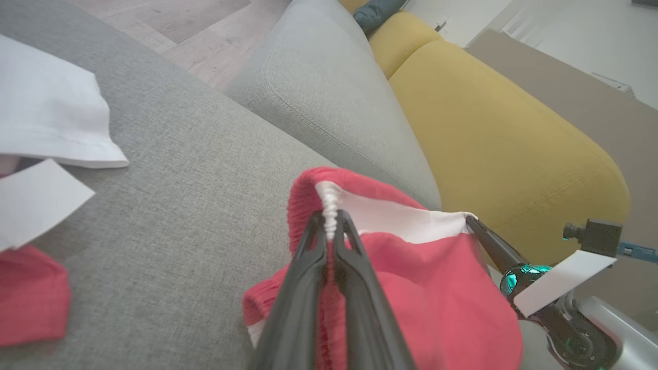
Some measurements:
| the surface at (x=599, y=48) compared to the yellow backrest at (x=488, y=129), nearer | The yellow backrest at (x=488, y=129) |
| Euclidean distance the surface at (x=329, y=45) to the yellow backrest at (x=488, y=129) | 525 mm |
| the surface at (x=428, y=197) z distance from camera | 600 mm |
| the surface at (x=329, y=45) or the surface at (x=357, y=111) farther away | The surface at (x=329, y=45) |
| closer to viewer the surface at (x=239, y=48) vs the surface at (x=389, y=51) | The surface at (x=239, y=48) |
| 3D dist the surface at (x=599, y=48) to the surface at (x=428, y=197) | 1373 mm |
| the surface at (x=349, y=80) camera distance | 638 mm |
